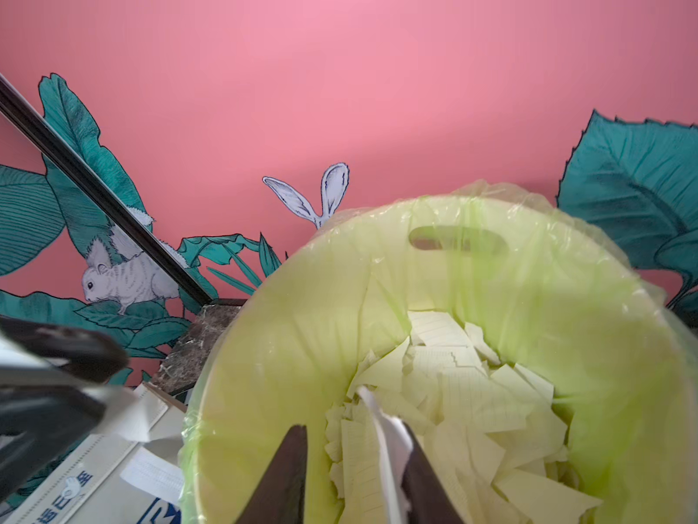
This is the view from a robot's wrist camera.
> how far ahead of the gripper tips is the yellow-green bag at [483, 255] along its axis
16.8 cm.
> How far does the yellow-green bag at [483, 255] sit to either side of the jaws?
Right 11.8 cm.
